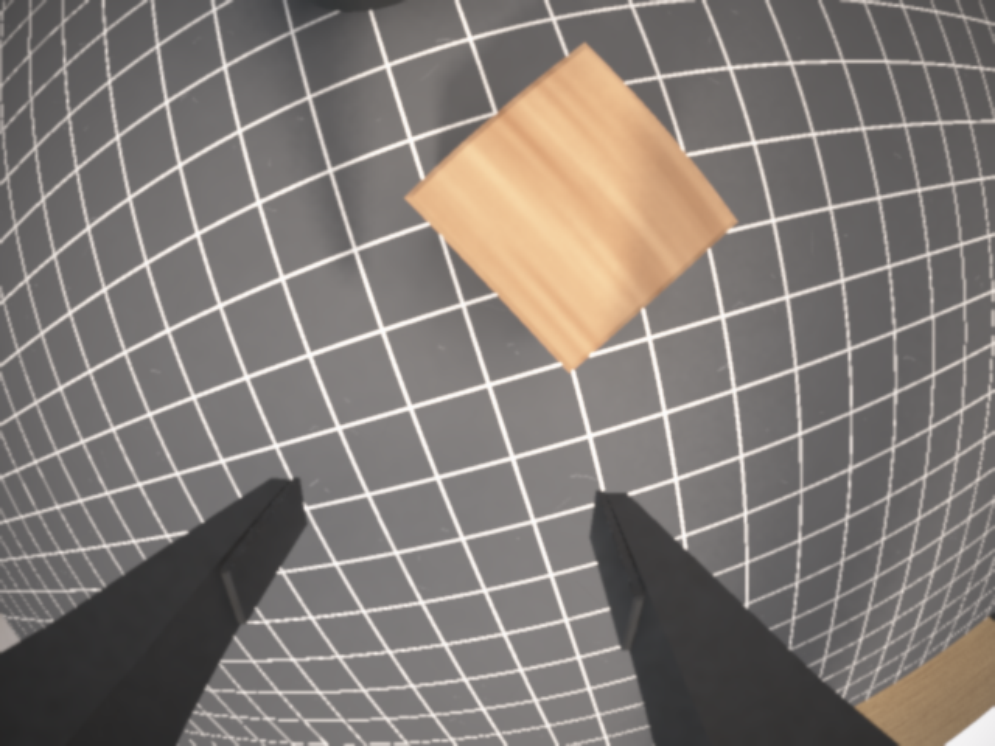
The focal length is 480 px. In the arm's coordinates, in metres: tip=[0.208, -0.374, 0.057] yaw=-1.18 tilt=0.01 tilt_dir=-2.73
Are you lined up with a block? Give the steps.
Block: at (574, 205)
Spot straight below the gripper: (464, 411)
Error right in the image ≈ 0.025 m
Error up in the image ≈ 0.062 m
Image right, in the arm's axes = (cos(yaw), sin(yaw)) = (cos(-1.18), sin(-1.18)) = (0.381, -0.925)
Image up, in the arm's axes = (-sin(yaw), cos(yaw)) = (0.925, 0.381)
Move = error right · image right + error up · image up = 0.025 · (0.381, -0.925) + 0.062 · (0.925, 0.381) = (0.067, 0.000) m
Target = tip + move = (0.208, -0.374) + (0.067, 0.000) = (0.275, -0.374) m
Distance to move = √(0.067² + 0.000²) = 0.067 m
Lined up (within 0.02 m)? 0.067 ≥ 0.02, so no
